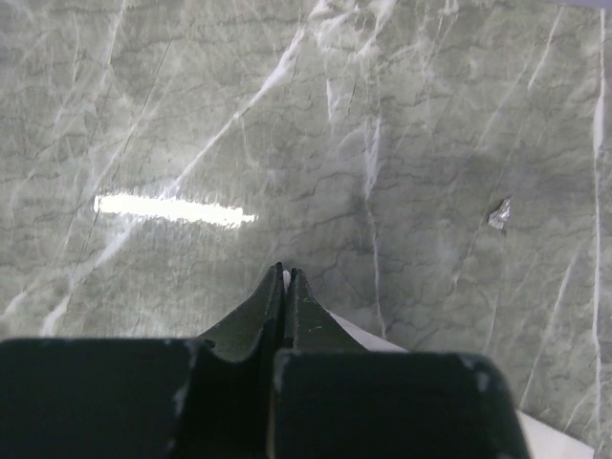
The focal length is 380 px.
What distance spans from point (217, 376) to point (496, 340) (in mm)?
155

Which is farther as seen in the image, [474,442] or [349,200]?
[349,200]

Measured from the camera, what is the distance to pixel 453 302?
160mm

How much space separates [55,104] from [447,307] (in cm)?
17.9

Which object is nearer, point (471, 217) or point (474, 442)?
point (474, 442)

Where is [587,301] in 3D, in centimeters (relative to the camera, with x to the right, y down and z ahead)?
(12.6, 3.1, 16.5)

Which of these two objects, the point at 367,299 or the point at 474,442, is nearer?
the point at 474,442

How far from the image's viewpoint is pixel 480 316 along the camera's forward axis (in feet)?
0.531

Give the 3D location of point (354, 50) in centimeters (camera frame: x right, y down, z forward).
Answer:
(2.0, -7.3, 15.0)

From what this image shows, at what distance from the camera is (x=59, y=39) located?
14.2 cm

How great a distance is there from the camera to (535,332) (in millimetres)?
164

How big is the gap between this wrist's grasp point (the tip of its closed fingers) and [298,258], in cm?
0.9

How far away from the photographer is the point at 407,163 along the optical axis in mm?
155

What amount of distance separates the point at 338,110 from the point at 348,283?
0.233ft

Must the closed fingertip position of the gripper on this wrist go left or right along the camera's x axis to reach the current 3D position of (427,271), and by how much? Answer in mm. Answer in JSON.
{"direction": "right", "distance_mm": 58}

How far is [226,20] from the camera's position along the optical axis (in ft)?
0.478

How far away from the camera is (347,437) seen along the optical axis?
0.096 feet

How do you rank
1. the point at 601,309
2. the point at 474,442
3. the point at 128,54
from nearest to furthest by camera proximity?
the point at 474,442 < the point at 128,54 < the point at 601,309

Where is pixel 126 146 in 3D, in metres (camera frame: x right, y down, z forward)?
(-0.070, -0.034, 0.147)

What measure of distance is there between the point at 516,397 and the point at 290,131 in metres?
0.153

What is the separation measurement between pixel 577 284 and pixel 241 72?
0.170 metres

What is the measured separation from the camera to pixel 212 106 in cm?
14.8

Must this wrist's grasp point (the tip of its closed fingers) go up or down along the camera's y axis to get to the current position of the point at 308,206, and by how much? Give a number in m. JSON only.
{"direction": "up", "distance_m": 0.028}

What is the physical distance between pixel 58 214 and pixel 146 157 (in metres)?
0.042

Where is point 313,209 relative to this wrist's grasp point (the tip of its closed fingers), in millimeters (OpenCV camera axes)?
(9, -27, 4)

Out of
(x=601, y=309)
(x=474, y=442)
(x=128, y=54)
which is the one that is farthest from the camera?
(x=601, y=309)

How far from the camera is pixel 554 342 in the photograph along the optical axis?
16.5cm
